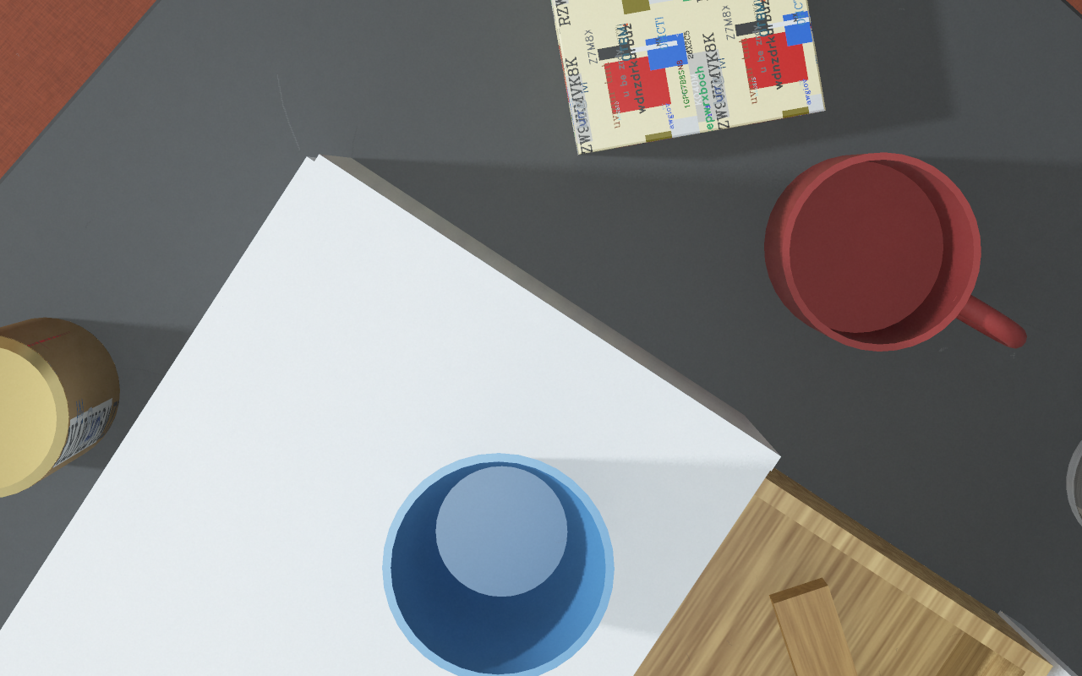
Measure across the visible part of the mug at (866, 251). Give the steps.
Real span ~ 9.7 cm
Opposite edges: (764, 254), (980, 249)
Span in the image = sqrt((980 - 764)**2 + (254 - 249)**2) = 216 px
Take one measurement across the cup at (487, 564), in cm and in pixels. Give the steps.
Real span ~ 8.1 cm
Opposite edges: (382, 564), (614, 564)
Span in the image = 614 - 382 = 232 px
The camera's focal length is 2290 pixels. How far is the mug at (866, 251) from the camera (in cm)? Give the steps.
Distance from the camera = focal length * real span / span in the image = 2290 * 9.7 / 216 = 102.8 cm
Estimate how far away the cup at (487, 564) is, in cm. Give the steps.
Distance from the camera = focal length * real span / span in the image = 2290 * 8.1 / 232 = 80.0 cm
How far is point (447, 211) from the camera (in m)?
1.03
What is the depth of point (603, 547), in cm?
79.7
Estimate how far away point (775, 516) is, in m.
1.03
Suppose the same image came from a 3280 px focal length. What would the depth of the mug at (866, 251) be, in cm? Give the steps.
Distance from the camera = focal length * real span / span in the image = 3280 * 9.7 / 216 = 147.3 cm
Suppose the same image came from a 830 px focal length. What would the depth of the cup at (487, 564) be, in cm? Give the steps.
Distance from the camera = focal length * real span / span in the image = 830 * 8.1 / 232 = 29.0 cm
